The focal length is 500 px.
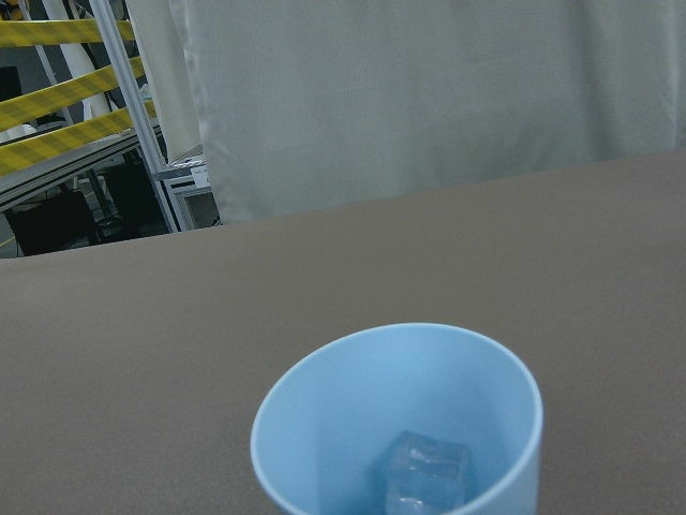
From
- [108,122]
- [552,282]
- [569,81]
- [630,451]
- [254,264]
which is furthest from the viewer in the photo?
[108,122]

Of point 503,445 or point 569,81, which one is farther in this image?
point 569,81

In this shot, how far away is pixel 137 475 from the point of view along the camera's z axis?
248 mm

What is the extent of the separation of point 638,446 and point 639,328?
0.285ft

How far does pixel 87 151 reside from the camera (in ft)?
6.190

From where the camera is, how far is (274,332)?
0.346 metres

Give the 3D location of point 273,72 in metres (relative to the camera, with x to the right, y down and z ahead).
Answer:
(-0.148, -0.399, 1.059)

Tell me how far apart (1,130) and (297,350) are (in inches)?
64.79

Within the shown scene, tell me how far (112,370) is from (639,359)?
12.73 inches

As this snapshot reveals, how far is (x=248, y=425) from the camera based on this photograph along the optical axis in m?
0.265

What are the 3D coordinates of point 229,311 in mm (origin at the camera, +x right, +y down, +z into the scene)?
(-88, 40, 388)

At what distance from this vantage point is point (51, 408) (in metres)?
0.317

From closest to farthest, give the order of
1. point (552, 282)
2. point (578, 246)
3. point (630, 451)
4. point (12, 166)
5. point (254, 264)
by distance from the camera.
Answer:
point (630, 451) < point (552, 282) < point (578, 246) < point (254, 264) < point (12, 166)

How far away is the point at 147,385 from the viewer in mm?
319

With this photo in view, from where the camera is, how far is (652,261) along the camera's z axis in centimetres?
32.8

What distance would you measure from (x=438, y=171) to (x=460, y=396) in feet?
3.233

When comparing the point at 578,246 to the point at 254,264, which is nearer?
the point at 578,246

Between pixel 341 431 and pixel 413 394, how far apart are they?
1.10 inches

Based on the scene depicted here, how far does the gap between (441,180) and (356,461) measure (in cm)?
99.6

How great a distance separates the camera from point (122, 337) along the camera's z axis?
1.266 ft

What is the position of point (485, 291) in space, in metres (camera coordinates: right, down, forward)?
(0.096, 0.021, 0.337)

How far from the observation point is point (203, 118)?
3.648ft

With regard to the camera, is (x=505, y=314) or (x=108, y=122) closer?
(x=505, y=314)
